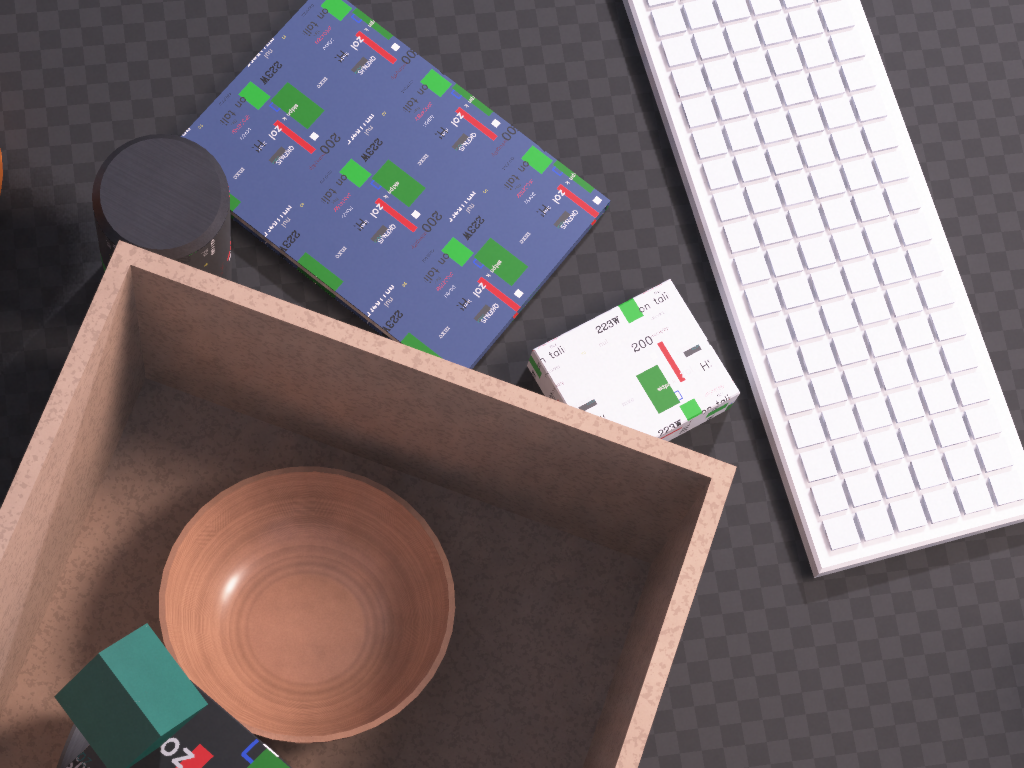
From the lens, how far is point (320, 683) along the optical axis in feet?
3.803

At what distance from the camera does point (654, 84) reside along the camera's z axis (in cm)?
128.9

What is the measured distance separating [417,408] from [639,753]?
203 mm

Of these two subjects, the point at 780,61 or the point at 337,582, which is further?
the point at 780,61

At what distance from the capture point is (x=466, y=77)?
1.289m

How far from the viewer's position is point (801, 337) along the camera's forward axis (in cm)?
124.4

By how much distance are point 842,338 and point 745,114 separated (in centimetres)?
13.8

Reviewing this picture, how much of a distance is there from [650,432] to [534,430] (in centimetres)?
14.4

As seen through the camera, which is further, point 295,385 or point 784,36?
point 784,36

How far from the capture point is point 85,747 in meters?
1.091

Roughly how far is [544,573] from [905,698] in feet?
0.653

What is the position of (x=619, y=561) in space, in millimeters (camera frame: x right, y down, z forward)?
(56, 93, 1209)

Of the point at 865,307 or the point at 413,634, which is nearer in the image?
the point at 413,634

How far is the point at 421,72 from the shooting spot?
127.4cm

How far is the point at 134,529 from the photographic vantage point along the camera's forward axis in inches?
46.73

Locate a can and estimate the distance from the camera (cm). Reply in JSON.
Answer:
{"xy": [165, 203], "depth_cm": 111.6}

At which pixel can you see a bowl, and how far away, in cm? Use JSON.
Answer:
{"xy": [308, 603], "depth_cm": 117.8}

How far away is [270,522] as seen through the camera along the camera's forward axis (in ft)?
3.879

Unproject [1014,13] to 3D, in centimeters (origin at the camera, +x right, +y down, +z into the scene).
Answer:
(29.0, -21.4, 133.8)
